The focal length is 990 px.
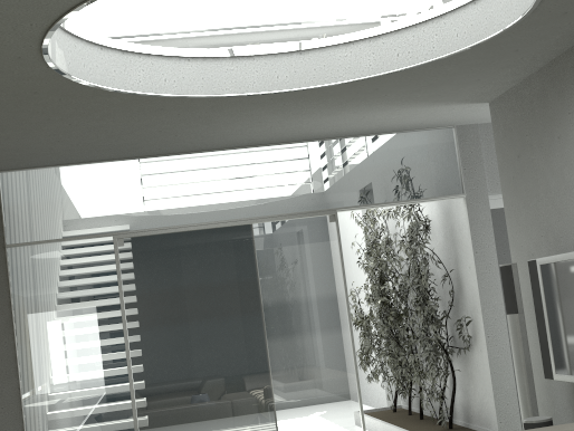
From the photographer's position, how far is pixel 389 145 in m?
8.16

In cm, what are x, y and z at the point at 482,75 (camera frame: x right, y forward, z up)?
(128, 646, 91)

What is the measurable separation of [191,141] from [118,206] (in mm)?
837

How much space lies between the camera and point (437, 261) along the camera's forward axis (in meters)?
8.62

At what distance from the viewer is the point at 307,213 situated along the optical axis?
313 inches

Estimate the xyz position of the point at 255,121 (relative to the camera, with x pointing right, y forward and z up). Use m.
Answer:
(-0.22, 7.02, 0.67)

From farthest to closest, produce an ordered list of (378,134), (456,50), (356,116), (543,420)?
(378,134), (356,116), (543,420), (456,50)

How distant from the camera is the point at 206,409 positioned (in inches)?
302

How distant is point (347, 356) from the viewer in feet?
25.8

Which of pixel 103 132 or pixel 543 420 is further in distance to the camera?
pixel 103 132

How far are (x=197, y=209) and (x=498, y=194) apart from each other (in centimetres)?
256

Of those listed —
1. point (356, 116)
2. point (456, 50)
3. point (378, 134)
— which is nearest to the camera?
point (456, 50)

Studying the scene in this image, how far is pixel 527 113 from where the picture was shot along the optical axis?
266 inches

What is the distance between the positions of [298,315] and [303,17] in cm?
294

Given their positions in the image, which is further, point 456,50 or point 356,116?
point 356,116

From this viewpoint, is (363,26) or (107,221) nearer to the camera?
(363,26)

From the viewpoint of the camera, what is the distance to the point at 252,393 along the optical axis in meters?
7.74

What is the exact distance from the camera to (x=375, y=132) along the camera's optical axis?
8103 mm

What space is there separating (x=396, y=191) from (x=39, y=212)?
2858mm

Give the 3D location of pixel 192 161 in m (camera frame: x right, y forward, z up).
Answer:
(-0.75, 7.93, 0.43)

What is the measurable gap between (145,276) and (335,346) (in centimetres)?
160

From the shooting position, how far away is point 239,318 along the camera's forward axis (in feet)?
25.6

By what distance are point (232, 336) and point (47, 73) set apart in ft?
10.6
